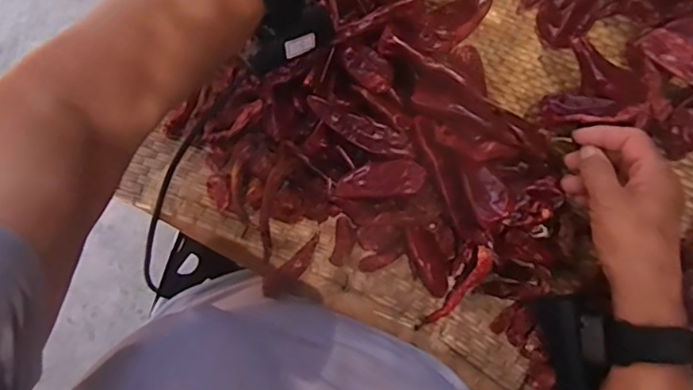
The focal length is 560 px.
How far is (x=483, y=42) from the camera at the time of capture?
0.51 m

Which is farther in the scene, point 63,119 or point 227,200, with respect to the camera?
point 227,200

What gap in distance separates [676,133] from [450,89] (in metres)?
0.19

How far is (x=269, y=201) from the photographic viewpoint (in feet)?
1.43

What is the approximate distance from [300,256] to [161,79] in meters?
0.17

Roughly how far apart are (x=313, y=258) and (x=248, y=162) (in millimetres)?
92

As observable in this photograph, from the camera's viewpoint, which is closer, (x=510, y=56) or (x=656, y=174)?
(x=656, y=174)

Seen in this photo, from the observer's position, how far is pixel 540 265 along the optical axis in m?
0.45

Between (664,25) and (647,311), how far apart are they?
0.26 metres

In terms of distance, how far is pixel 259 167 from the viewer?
1.464 feet

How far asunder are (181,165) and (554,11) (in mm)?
348

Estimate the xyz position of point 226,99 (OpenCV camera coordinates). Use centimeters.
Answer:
(-10.2, -8.1, 47.2)

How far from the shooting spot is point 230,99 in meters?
0.47

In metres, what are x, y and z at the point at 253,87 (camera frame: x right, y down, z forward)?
(-0.080, -0.092, 0.475)

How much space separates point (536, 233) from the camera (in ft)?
1.50

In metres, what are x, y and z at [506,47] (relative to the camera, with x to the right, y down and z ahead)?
(0.146, -0.135, 0.507)

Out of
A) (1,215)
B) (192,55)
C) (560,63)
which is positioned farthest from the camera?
(560,63)

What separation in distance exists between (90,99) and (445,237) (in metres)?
0.27

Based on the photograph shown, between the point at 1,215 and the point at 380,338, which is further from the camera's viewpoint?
the point at 380,338

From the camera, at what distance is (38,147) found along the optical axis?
27.6 centimetres

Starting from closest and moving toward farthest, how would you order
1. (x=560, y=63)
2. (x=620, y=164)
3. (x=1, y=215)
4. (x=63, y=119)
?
(x=1, y=215)
(x=63, y=119)
(x=620, y=164)
(x=560, y=63)

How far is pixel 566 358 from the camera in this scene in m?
0.40

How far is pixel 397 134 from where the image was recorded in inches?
17.82
